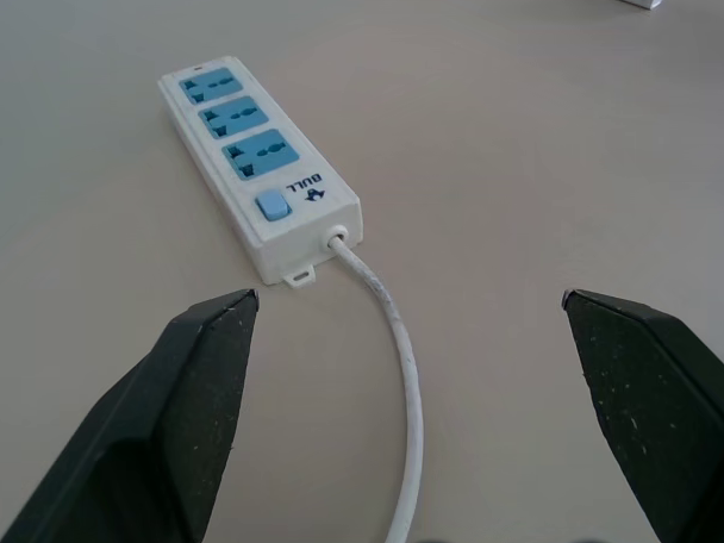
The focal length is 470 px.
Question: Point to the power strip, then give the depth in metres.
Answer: (255,163), 0.239 m

